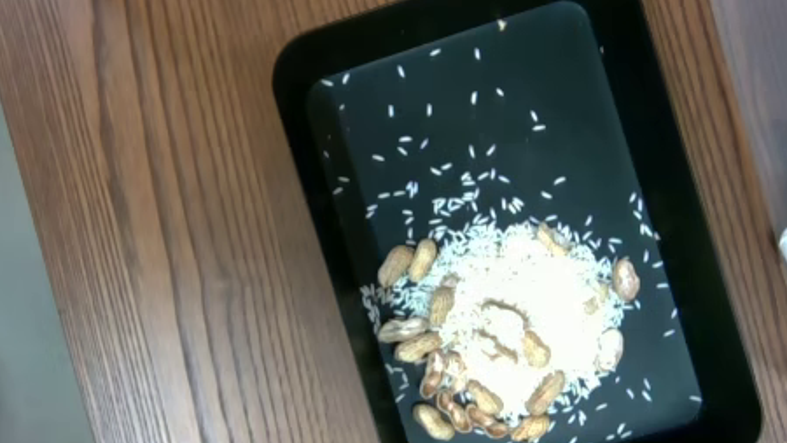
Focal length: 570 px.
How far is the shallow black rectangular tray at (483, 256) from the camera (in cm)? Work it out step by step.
Physical size ≈ 19.4 cm
Edge pixels: (337, 300), (694, 193)
Apparent size = sqrt((694 - 337)^2 + (300 - 193)^2) = 373 px
Depth = focal length * physical size / apparent size = 570 * 19.4 / 373 = 29.6 cm
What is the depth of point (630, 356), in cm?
31.9
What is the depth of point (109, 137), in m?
0.338
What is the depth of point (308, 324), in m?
0.333
